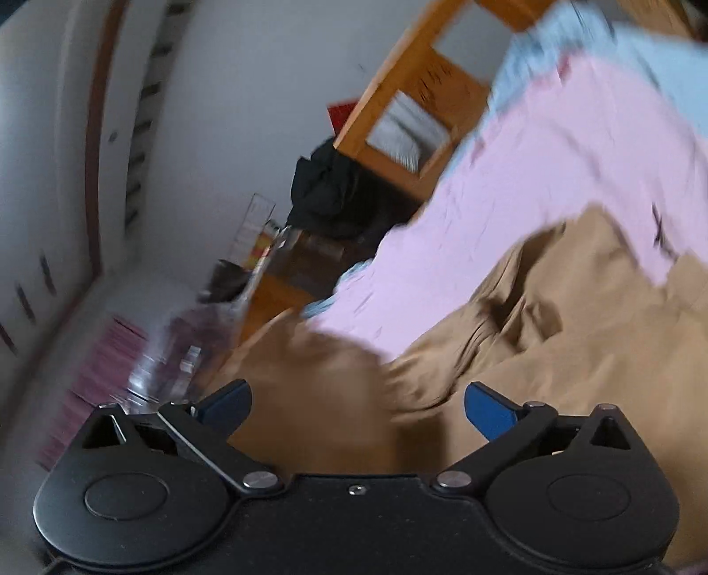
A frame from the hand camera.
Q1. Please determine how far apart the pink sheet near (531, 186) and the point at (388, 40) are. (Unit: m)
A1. 1.915 meters

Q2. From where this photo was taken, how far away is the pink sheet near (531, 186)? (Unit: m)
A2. 0.362 meters, roughly.

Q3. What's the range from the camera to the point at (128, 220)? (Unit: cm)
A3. Close to 281.2 centimeters.

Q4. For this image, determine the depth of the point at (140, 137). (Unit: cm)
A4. Close to 216.4 centimeters.

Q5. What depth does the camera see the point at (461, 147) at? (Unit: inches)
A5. Looks like 22.6 inches.

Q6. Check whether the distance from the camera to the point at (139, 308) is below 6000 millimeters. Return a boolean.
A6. true

